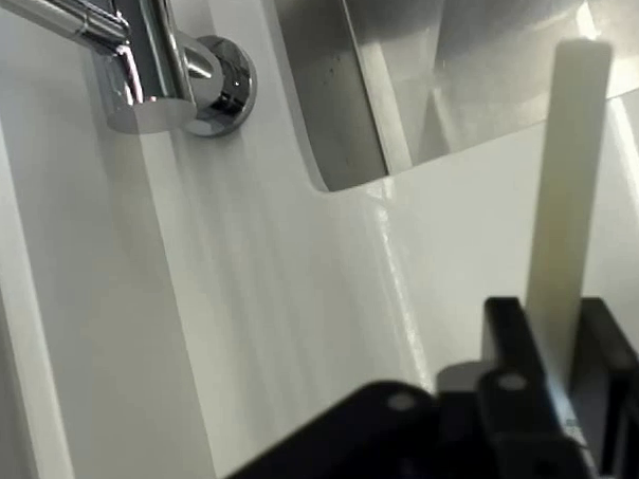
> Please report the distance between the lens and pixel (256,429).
0.414 m
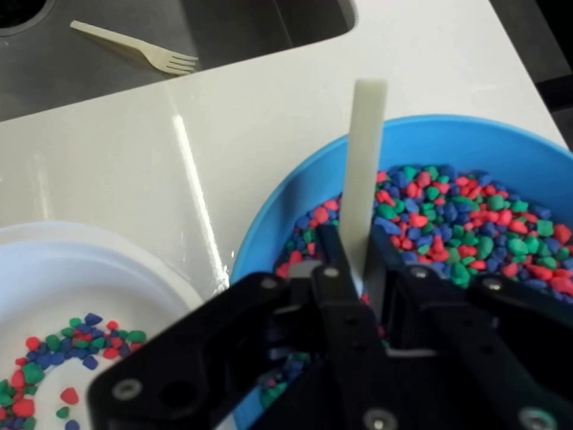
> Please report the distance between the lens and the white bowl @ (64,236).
0.177 m
